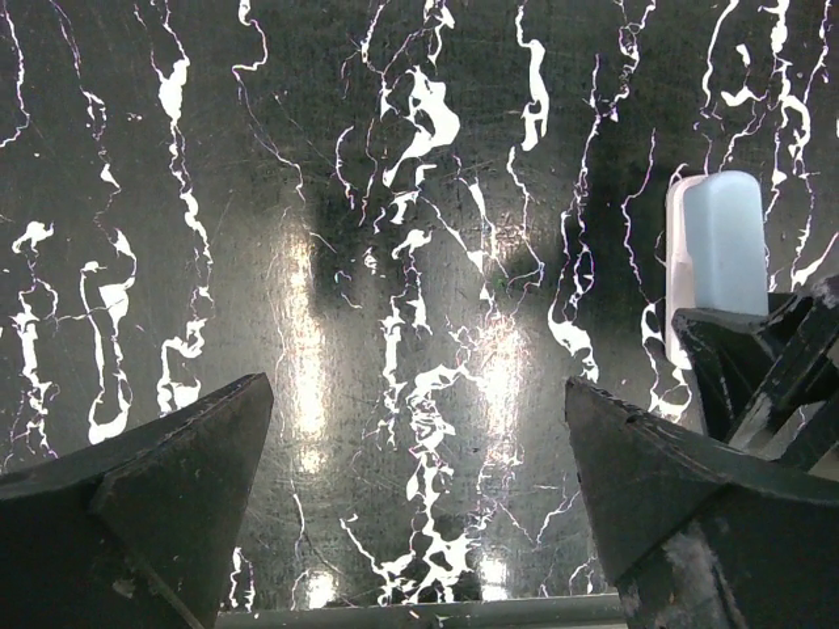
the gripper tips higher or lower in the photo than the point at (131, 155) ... lower
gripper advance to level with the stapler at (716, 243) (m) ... 0.104
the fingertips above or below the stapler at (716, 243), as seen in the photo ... below
